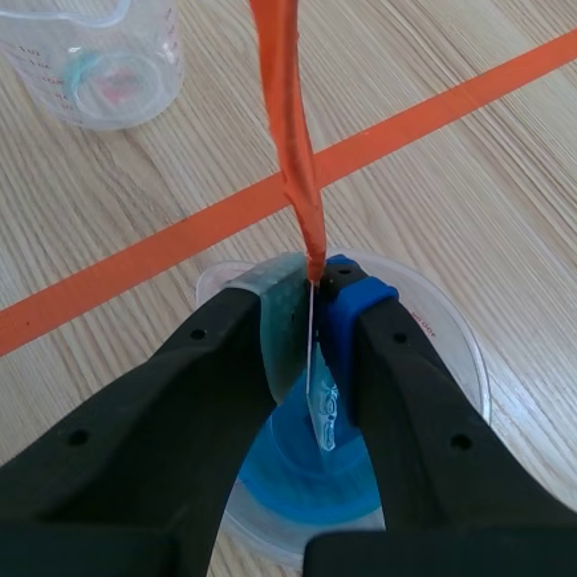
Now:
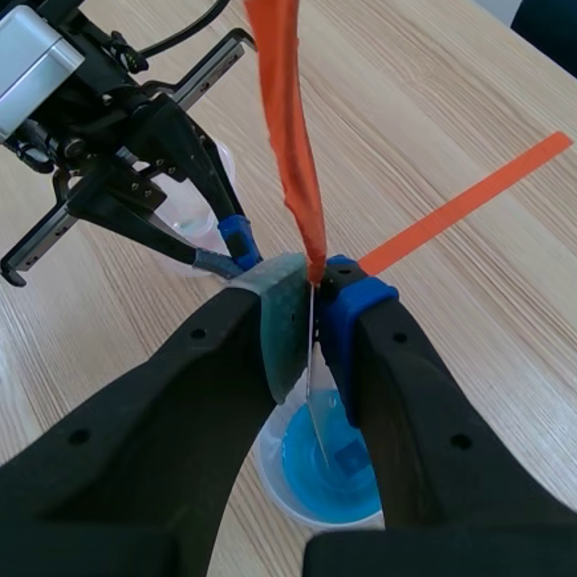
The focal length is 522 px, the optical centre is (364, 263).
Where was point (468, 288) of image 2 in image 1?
[506, 193]
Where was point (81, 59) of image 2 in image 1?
moved
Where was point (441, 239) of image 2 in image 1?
[469, 122]
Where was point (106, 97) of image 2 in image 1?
out of view
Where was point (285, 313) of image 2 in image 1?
on the gripper
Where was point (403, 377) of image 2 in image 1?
on the gripper
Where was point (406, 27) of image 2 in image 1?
out of view
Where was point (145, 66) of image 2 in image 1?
out of view
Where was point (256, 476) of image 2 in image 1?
hidden
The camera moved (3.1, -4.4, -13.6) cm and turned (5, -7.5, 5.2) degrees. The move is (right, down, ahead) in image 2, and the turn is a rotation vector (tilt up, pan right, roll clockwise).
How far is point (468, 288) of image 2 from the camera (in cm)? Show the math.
In image 1: (506, 193)
Lens distortion: small
Corrected for the turn = (506, 193) rotated by (-5, 7.5, -5.2) degrees = (576, 221)
Parallax in x = 576 - 468 = 108 px
Pixels from centre = 576 - 364 = 212 px
Depth = (focal length · move right - pixels from centre · move ahead) / parallax = (522 · 3.1 - 212 · (-13.6)) / 108 = (1618.2 - (-2883.2)) / 108 = 4501.4 / 108 = 41.7 cm
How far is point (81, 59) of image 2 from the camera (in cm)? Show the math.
In image 1: it moved, so can't triangulate
Depth ≈ 18.4 cm
